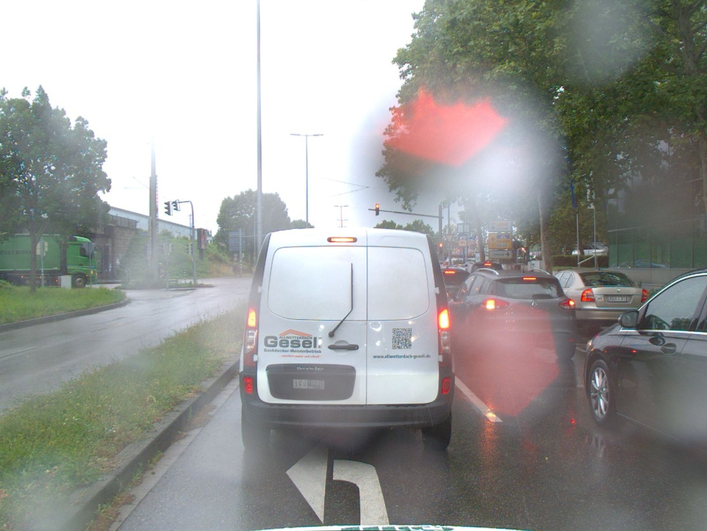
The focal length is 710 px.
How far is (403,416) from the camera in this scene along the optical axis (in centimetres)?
538

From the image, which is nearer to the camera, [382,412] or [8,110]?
[382,412]

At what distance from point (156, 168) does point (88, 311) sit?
2744 cm

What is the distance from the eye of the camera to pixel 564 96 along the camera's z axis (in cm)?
1741

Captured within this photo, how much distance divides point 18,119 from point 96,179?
12.6 ft

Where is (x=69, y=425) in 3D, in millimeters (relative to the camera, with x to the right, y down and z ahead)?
(-2134, 1144, 5379)

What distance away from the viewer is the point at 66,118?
3316 cm

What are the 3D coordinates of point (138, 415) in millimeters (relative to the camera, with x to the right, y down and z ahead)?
(-1814, 1203, 6049)

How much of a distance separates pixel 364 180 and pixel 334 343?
120cm

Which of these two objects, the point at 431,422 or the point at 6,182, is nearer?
the point at 431,422

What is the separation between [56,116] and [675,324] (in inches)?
1220

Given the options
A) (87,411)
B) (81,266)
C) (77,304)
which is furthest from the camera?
(81,266)

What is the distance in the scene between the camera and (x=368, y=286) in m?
5.46

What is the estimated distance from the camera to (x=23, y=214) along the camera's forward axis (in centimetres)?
3151

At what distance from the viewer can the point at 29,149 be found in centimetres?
3094

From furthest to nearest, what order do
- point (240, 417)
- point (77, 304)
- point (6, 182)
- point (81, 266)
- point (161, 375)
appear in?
point (81, 266)
point (6, 182)
point (77, 304)
point (161, 375)
point (240, 417)

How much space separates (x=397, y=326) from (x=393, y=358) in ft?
0.77

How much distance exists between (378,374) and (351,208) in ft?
4.00

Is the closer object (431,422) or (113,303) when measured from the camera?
(431,422)

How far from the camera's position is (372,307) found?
5485 mm

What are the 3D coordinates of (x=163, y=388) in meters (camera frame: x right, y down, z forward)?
(-2.00, 1.23, 7.56)

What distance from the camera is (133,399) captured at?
6.89m

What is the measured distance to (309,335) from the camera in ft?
18.0
